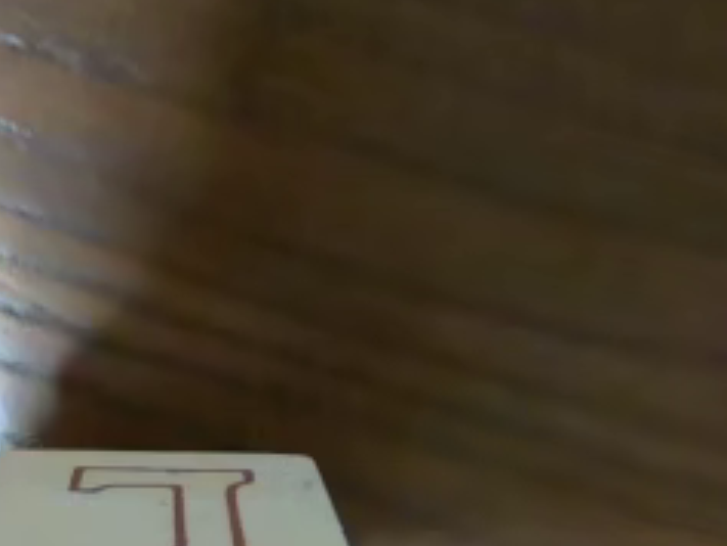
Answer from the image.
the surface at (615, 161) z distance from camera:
10.5 cm
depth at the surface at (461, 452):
11.0 cm
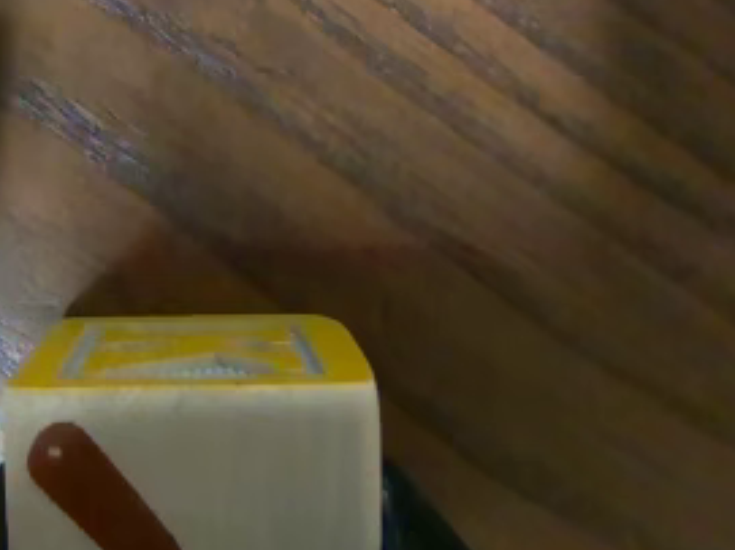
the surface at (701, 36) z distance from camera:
10.4 cm
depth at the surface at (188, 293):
9.7 cm
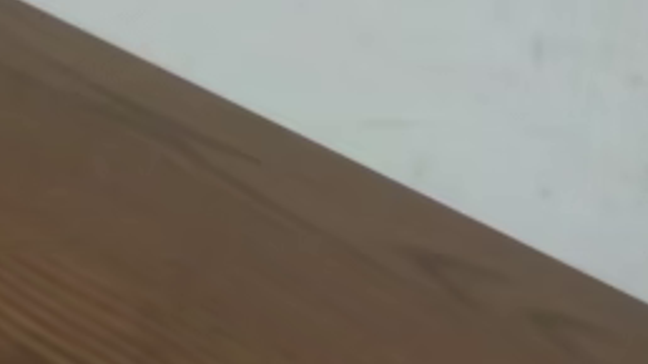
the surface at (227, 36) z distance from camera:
64.1 cm
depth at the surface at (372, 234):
54.7 cm
